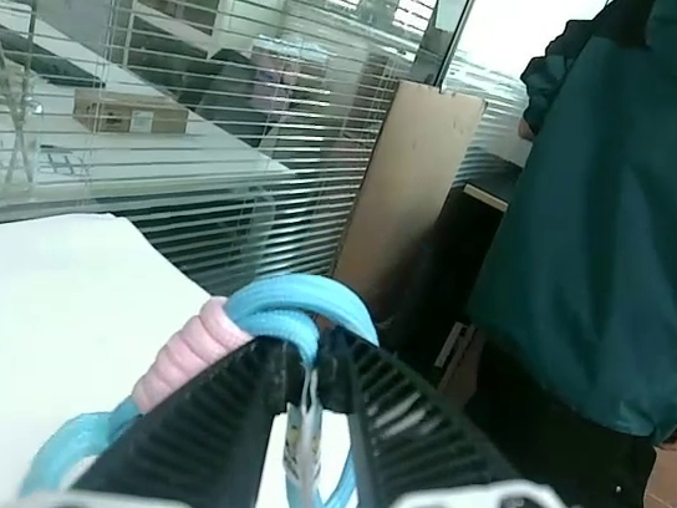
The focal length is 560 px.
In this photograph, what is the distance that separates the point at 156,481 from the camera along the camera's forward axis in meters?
0.085

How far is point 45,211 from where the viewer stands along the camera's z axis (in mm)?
742

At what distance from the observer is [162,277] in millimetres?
669

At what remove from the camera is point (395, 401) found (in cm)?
10.7

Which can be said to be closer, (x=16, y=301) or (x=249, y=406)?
(x=249, y=406)

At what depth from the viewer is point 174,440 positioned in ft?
0.307

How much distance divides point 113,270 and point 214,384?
586mm

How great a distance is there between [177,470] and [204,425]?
0.038 feet

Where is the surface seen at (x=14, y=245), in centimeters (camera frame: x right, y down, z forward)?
(-35.8, -0.9, 62.5)

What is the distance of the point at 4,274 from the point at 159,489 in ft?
1.923

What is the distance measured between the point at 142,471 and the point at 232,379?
3.0 centimetres

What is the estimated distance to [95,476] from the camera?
84 millimetres

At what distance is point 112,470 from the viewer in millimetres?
85

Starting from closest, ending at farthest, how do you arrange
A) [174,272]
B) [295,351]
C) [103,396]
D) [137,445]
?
1. [137,445]
2. [295,351]
3. [103,396]
4. [174,272]

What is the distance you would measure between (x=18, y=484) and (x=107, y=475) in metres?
0.375

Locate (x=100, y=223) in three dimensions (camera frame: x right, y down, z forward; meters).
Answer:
(-0.308, -0.039, 0.729)

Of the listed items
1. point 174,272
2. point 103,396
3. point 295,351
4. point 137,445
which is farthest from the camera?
point 174,272

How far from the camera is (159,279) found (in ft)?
2.174

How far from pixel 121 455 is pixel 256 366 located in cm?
3.7

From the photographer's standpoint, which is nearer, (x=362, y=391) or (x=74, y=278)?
(x=362, y=391)

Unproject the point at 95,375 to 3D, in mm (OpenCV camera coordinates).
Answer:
(-214, 107, 497)

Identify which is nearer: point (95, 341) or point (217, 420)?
point (217, 420)

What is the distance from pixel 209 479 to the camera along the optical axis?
8.7cm
